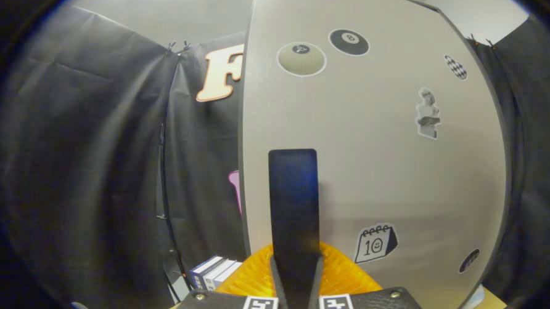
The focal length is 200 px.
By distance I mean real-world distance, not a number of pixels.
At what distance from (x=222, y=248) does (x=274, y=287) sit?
1.716ft

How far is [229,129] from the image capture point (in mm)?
548

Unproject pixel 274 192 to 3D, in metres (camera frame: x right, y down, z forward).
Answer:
(-0.001, 0.025, 0.113)

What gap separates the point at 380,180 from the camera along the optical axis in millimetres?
152

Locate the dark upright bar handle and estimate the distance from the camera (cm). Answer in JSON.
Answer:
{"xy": [293, 212], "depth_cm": 11.1}

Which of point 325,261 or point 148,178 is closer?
point 325,261

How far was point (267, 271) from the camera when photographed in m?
0.096

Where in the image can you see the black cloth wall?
(86, 168)

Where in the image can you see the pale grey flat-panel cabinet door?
[370, 138]

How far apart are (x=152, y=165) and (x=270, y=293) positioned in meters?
0.590

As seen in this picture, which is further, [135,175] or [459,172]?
[135,175]

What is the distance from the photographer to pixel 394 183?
5.95 inches

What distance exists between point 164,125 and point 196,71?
220 millimetres

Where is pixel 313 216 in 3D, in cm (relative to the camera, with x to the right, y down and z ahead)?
(2.1, 4.1, 10.9)

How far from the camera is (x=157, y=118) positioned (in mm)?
546

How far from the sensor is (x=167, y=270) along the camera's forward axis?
0.483 m

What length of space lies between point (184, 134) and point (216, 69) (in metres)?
0.240

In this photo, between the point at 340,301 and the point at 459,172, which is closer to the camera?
the point at 340,301

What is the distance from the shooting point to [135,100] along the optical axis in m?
0.463

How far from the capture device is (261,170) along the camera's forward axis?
154 mm
